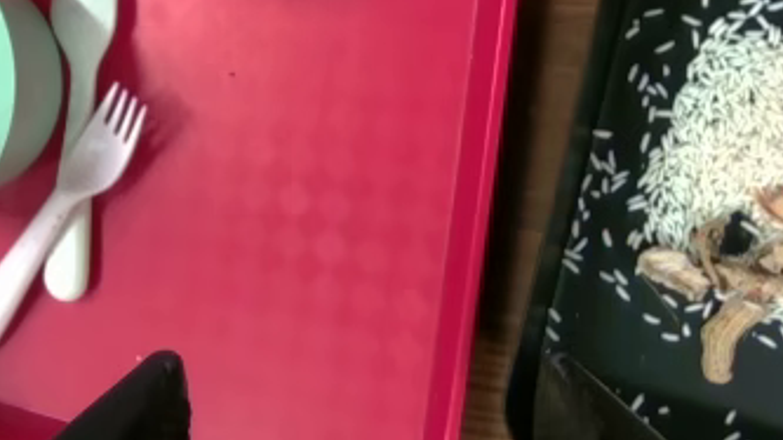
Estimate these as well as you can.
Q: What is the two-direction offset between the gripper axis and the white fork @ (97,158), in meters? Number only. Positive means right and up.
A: -0.113, -0.084
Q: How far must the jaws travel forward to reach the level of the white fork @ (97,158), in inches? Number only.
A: 8.5
